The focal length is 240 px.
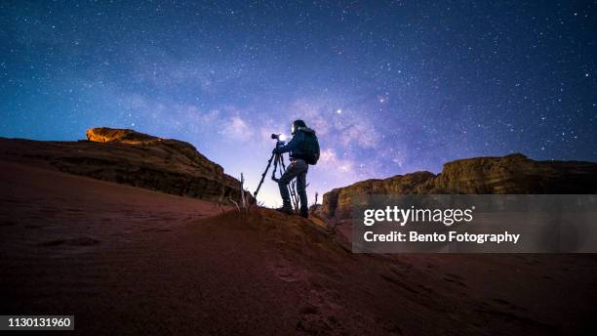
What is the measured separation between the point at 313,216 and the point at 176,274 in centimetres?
417

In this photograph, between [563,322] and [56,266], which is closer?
[56,266]

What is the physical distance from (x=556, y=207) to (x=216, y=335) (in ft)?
121

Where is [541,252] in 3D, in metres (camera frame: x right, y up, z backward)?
(11.43, -3.96, -11.23)

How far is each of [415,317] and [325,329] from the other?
1.25 m

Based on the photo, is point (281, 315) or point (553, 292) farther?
point (553, 292)

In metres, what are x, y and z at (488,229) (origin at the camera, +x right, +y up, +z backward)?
(9.60, -3.08, -12.09)

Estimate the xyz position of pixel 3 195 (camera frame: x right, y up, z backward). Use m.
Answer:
(-5.34, -0.50, -4.33)

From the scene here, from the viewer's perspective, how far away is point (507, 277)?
5.85 metres

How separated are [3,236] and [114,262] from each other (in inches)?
52.5

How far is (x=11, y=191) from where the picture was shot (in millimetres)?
4852

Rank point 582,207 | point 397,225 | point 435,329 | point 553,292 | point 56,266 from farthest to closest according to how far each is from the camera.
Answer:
point 582,207 > point 397,225 > point 553,292 > point 435,329 > point 56,266

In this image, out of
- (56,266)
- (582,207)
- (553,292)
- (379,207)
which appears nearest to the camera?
(56,266)

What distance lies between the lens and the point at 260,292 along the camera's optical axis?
181 cm

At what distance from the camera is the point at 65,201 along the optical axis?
16.6 feet

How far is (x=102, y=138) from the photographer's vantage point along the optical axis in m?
27.9

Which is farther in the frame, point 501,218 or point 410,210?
point 501,218

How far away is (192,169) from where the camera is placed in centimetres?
2138

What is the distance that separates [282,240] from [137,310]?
193 centimetres

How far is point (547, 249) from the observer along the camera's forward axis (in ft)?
38.8

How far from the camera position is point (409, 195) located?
14.1 metres

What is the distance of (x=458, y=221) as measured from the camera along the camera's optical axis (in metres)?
11.8

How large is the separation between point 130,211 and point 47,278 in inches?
182
